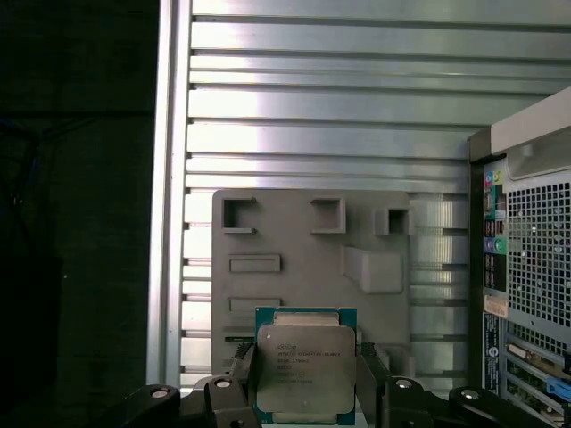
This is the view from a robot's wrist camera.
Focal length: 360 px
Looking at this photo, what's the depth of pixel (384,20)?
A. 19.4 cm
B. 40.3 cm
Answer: B. 40.3 cm
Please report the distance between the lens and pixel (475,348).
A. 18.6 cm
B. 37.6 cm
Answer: B. 37.6 cm
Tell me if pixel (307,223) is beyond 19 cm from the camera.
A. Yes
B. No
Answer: A. Yes
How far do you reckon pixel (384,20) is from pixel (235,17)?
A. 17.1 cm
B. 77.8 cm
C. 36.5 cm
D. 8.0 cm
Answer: A. 17.1 cm
